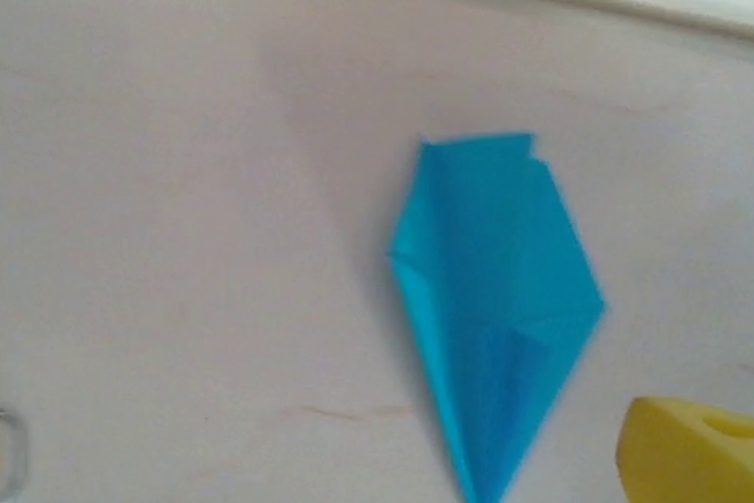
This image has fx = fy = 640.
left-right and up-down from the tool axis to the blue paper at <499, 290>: right: 103 mm, then down: 114 mm
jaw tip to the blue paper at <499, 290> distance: 258 mm
